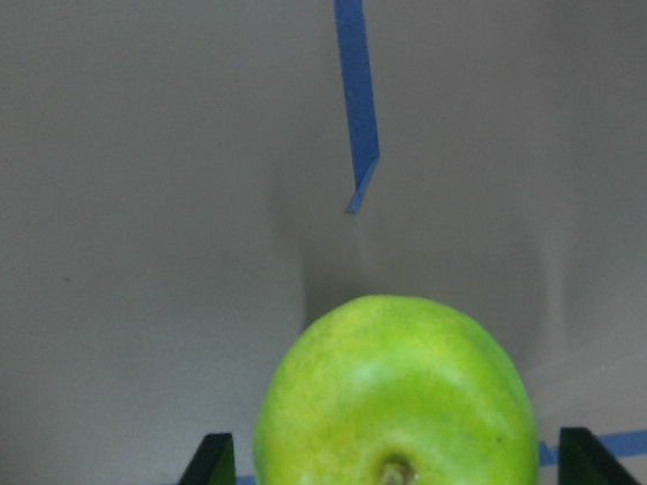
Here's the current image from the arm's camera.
Distance from the fingertips to the green apple: 1.1 inches.
